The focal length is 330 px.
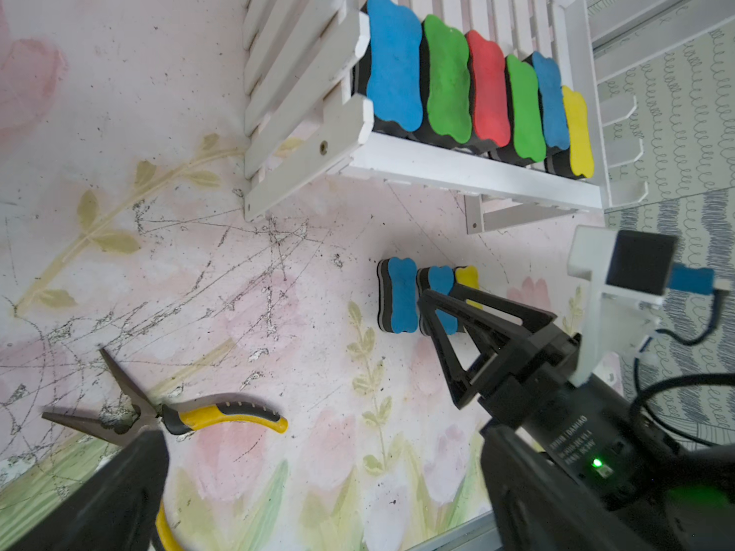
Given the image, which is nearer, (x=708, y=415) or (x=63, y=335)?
(x=63, y=335)

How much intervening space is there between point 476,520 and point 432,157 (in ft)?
1.296

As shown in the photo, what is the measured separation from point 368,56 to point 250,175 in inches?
5.63

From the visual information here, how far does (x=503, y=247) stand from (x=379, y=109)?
1.191 feet

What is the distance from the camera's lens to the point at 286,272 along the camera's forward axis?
11.56 inches

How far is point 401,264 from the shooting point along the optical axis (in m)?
0.350

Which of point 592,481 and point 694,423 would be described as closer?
point 592,481

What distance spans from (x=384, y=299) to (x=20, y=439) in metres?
0.287

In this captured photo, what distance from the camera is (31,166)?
0.191 m

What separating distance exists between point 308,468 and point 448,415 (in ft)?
0.577

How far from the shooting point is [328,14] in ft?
0.537

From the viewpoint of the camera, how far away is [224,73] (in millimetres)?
270

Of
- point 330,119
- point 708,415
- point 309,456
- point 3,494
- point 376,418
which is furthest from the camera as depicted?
point 708,415

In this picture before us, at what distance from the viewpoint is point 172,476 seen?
232 mm

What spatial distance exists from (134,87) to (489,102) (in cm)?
25.7

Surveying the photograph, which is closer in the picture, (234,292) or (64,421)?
(64,421)

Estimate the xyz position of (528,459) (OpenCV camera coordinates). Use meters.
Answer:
(0.037, 0.040, 0.086)

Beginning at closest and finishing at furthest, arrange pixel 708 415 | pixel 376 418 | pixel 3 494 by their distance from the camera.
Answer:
pixel 3 494 < pixel 376 418 < pixel 708 415

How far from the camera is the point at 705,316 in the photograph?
63.3 cm

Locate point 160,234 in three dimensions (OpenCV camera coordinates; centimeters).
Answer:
(-15.8, -2.9, 23.5)

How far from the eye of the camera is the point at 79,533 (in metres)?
0.059

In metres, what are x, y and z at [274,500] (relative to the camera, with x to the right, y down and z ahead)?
(-0.078, 0.173, 0.276)

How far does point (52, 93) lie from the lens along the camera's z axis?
0.199 meters
